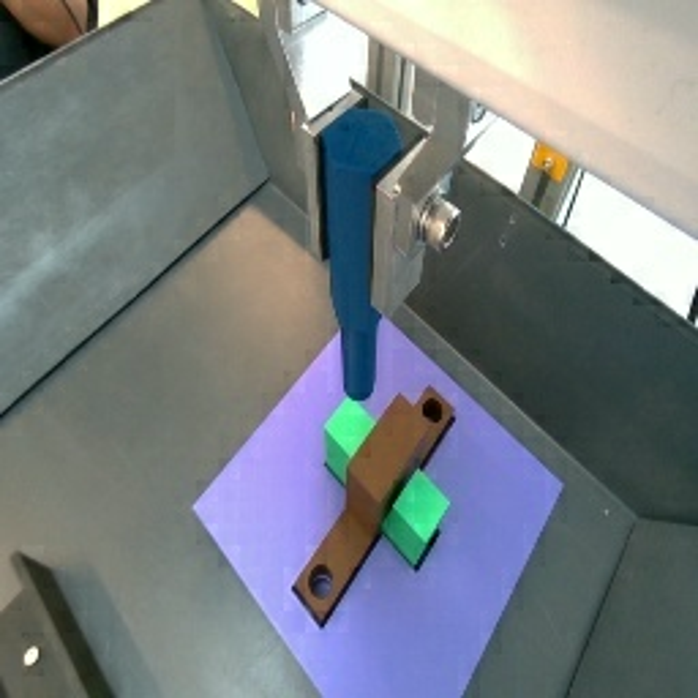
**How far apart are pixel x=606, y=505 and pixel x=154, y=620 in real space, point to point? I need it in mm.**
438 millimeters

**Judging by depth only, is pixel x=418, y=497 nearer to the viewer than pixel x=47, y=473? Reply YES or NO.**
YES

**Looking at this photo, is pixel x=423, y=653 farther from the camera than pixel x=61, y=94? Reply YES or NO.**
NO

